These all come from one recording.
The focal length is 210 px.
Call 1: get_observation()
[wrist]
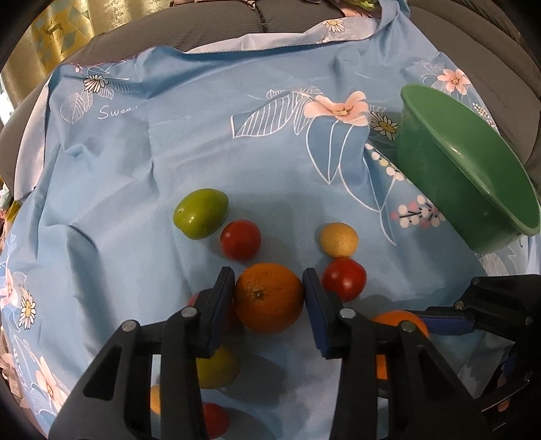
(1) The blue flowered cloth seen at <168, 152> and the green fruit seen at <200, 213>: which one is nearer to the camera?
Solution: the green fruit
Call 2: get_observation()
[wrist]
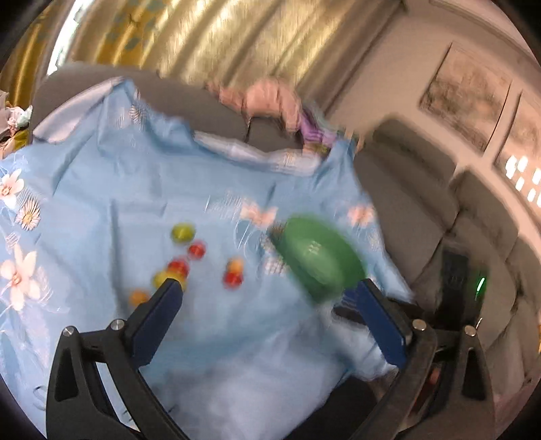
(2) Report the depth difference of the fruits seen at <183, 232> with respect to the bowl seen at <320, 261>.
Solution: -16.8 centimetres
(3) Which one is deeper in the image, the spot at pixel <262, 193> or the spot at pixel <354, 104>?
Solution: the spot at pixel <354, 104>
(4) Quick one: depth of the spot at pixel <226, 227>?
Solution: 41.6 centimetres
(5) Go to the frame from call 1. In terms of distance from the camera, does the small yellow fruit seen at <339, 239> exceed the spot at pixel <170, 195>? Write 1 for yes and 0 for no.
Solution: 0
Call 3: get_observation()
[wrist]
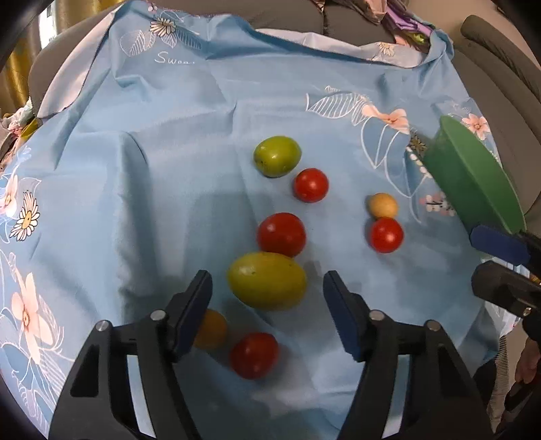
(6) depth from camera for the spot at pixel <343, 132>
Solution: 21.2 centimetres
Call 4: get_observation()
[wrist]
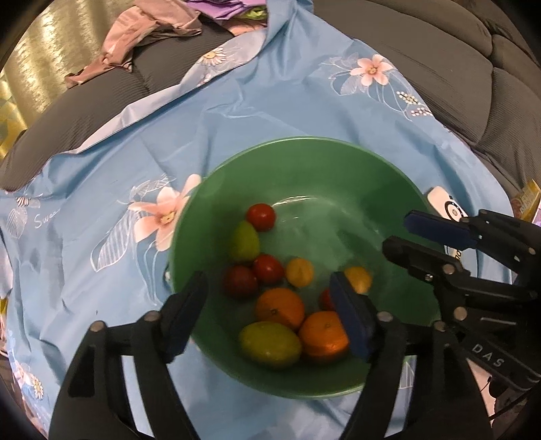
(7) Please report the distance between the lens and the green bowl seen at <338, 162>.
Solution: 18.8 centimetres
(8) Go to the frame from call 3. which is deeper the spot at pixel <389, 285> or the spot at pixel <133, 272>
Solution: the spot at pixel <389, 285>
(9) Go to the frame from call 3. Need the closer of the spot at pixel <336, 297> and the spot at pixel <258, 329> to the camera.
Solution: the spot at pixel <336, 297>
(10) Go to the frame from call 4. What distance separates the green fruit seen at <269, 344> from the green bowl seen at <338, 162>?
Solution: 16.6 centimetres
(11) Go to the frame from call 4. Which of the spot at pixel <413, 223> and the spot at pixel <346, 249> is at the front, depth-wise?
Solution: the spot at pixel <413, 223>
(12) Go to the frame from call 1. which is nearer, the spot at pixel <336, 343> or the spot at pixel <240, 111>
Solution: the spot at pixel <336, 343>
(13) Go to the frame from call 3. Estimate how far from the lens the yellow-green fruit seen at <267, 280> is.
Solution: 10.3 centimetres
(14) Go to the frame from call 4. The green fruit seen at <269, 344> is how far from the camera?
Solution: 11.1 centimetres
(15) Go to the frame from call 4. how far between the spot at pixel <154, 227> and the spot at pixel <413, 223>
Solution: 24.4 centimetres
